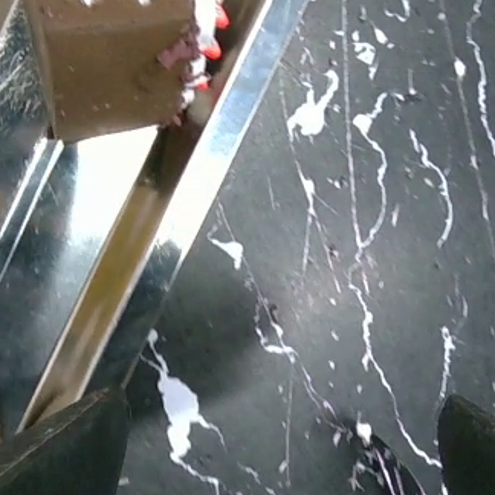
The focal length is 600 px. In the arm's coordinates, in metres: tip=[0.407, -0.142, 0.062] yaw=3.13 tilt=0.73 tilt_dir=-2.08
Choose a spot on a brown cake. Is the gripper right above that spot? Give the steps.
Brown cake: at (122, 29)
Going straight down, the gripper lands at: (225, 360)
Gap right in the image ≈ -0.033 m
Gap up in the image ≈ 0.084 m
Image right, in the arm's axes = (cos(yaw), sin(yaw)) = (cos(3.13), sin(3.13)) = (-1.000, 0.012)
Image up, in the arm's axes = (-sin(yaw), cos(yaw)) = (-0.012, -1.000)
Move = gap right × image right + gap up × image up = -0.033 × (-1.000, 0.012) + 0.084 × (-0.012, -1.000) = (0.032, -0.084) m
Goal = tip + move = (0.407, -0.142) + (0.032, -0.084) = (0.439, -0.226) m
Length of the move = √(0.032² + (-0.084)²) = 0.090 m
Lined up (within 0.02 m)? 0.090 ≥ 0.02, so no
